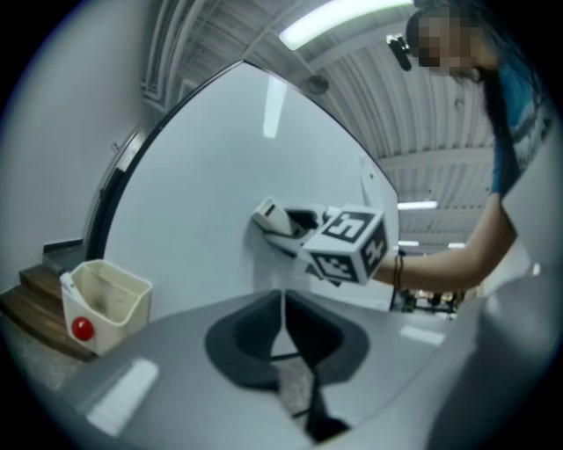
- deeper object, the point at (303, 201) vs the point at (213, 140): point at (303, 201)
- the point at (296, 280) depth value (centimetres): 30.2
- which nearer the point at (180, 190) or the point at (246, 150): point at (180, 190)
- the point at (354, 218) z-depth (centimetres): 14.3
- distance camera to the point at (214, 299) (centimetres): 21.6
- the point at (214, 299) to the point at (296, 280) dist (centimetres): 18.3
